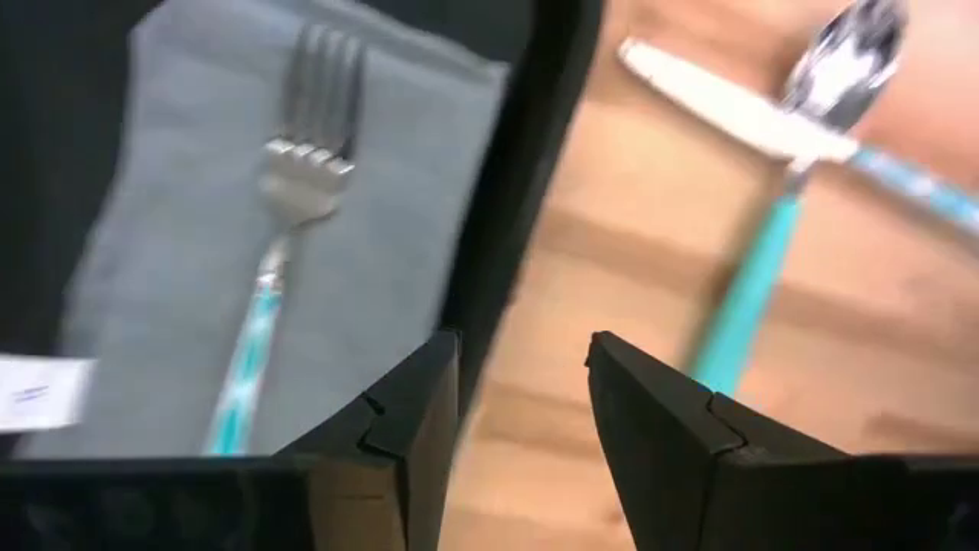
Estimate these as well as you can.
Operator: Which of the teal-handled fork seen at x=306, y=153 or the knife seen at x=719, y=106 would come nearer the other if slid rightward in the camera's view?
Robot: The teal-handled fork
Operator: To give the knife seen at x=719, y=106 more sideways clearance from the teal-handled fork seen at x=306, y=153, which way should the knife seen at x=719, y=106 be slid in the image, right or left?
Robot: Right
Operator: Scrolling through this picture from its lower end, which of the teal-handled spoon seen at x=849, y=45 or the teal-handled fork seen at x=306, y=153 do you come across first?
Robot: The teal-handled fork
